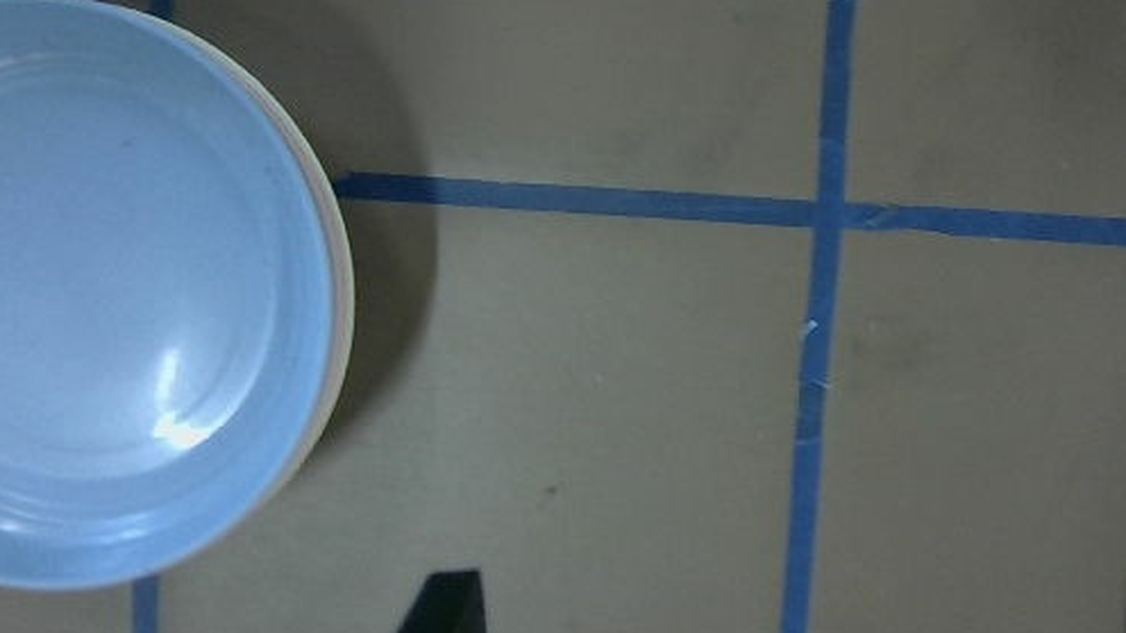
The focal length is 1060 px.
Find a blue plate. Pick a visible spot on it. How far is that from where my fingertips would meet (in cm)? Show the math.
Where the fingertips would meet: pixel (799, 588), depth ≈ 16.0 cm
Blue plate: pixel (175, 287), depth ≈ 38.5 cm
Forward = object depth - fingertip depth = 38.5 - 16.0 = 22.5 cm
Right of the fingertips ≈ -21.1 cm
Down from the fingertips ≈ -2.9 cm
Total distance = √(forward² + right² + down²) = √(22.5² + (-21.1)² + (-2.9)²) = 31.0 cm
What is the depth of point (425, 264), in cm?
38.8
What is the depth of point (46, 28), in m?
0.353
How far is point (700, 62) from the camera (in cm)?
37.8
